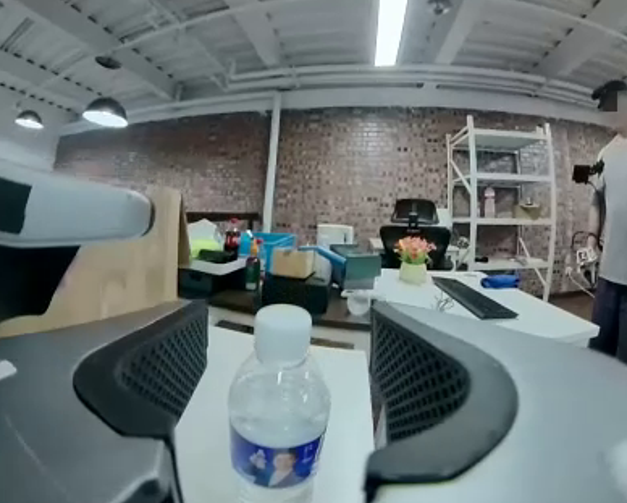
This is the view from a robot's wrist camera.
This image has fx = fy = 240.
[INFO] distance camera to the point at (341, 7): 5.0 ft
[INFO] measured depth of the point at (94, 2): 3.2 ft
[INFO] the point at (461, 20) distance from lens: 4.1 ft
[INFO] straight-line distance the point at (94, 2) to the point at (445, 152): 13.9 ft
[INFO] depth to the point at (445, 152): 8.5 ft
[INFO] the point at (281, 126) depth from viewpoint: 9.1 ft
